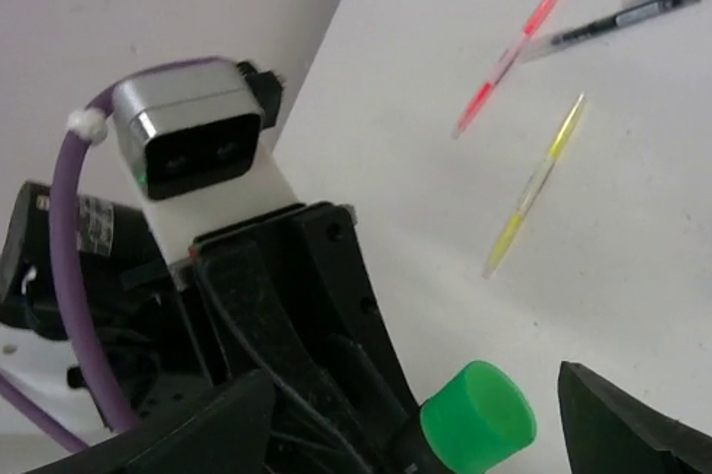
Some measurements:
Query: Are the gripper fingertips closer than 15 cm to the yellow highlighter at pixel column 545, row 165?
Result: No
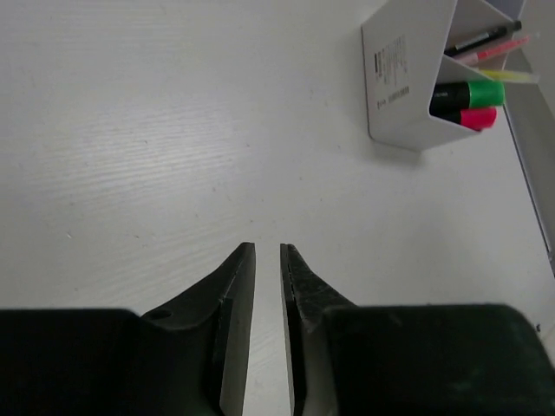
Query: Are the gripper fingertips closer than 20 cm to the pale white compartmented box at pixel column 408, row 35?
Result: No
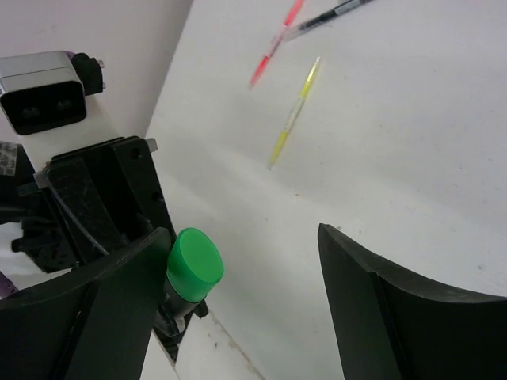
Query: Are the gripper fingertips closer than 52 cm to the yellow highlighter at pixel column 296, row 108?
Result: Yes
